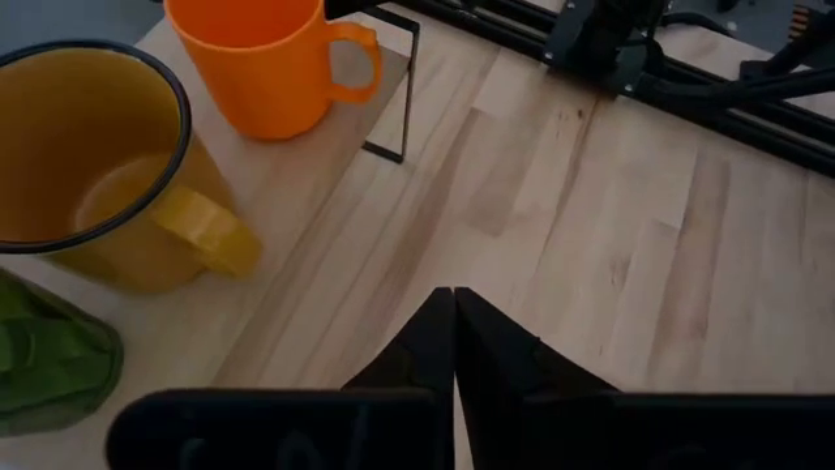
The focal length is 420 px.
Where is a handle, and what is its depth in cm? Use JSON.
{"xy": [187, 213], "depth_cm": 19.2}
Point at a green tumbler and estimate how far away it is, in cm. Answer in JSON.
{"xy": [59, 344], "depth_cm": 18.9}
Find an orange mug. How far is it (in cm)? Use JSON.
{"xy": [268, 98], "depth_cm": 25.5}
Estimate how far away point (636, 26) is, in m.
0.48
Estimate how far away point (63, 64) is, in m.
0.21
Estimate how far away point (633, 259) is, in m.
0.46
